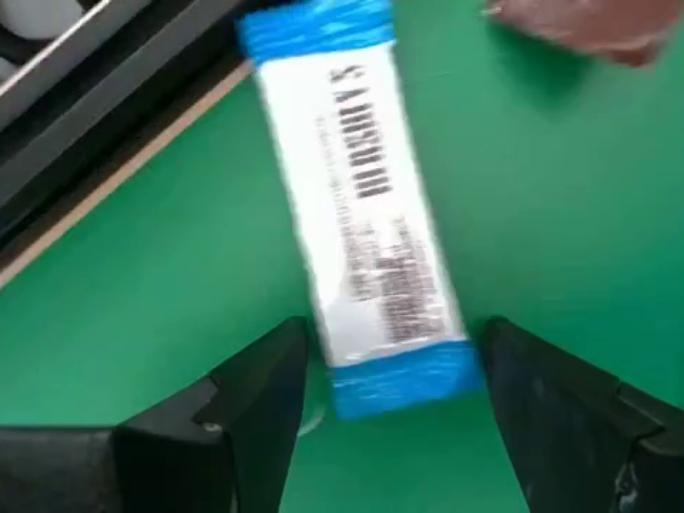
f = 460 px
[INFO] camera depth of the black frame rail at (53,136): 102 millimetres.
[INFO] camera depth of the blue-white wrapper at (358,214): 103 millimetres.
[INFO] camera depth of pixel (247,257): 113 millimetres.
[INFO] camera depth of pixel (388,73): 104 millimetres.
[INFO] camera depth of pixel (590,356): 110 millimetres.
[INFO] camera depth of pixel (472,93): 114 millimetres.
